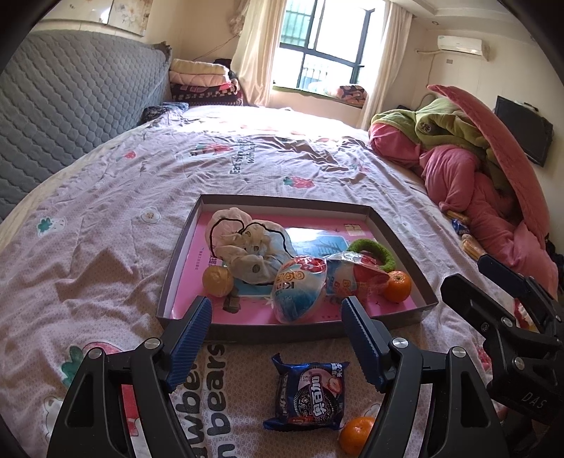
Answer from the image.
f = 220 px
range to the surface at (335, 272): 21.8 cm
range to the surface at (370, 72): 219.3 cm
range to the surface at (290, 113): 128.5 cm
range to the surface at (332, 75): 269.1 cm
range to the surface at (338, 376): 14.7 cm
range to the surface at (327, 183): 51.0 cm
